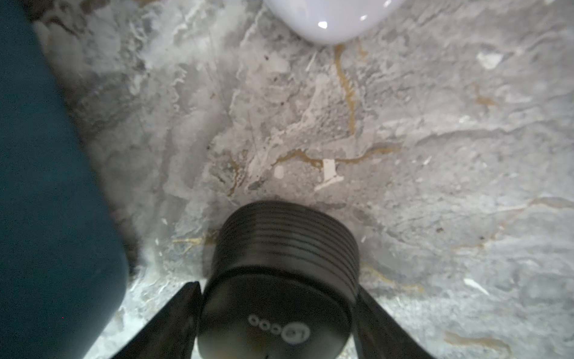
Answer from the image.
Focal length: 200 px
[request] Find the distance between the black mouse @ 284,249 and the camera. [millimeters] Answer in JSON.
[reply] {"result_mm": 69}
[request] Find the distance between the spot at 370,128 and the camera. [millimeters] Answer in JSON.
[reply] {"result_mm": 78}
[request] Find the distance between the spot at 126,317 and the camera. [millimeters] Answer in JSON.
[reply] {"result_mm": 114}
[request] Find the distance between the spot at 476,152 and the camera. [millimeters] Answer in JSON.
[reply] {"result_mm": 80}
[request] Find the distance between the spot at 485,172 and the camera. [millimeters] Answer in JSON.
[reply] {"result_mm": 82}
